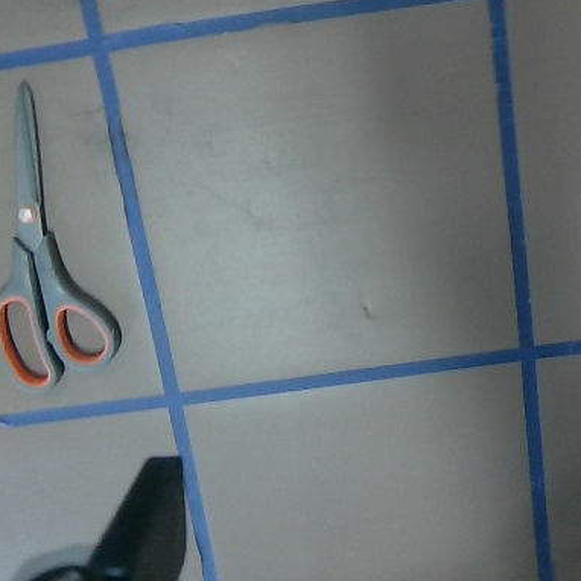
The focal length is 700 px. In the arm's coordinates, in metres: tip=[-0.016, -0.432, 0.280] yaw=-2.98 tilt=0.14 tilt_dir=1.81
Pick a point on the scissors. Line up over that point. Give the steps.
Scissors: at (40, 291)
Spot straight below the gripper: (354, 196)
Gap right in the image ~ -0.205 m
Gap up in the image ~ -0.060 m
Image right, in the arm's axes = (cos(yaw), sin(yaw)) = (cos(-2.98), sin(-2.98)) = (-0.987, -0.161)
Image up, in the arm's axes = (-sin(yaw), cos(yaw)) = (0.161, -0.987)
Move = gap right * image right + gap up * image up = -0.205 * (-0.987, -0.161) + (-0.060) * (0.161, -0.987) = (0.193, 0.092) m
Goal = tip + move = (-0.016, -0.432) + (0.193, 0.092) = (0.177, -0.340) m
Length of the move = sqrt(0.193**2 + 0.092**2) = 0.214 m
Lined up already (within 0.02 m)? 0.214 >= 0.02, so no
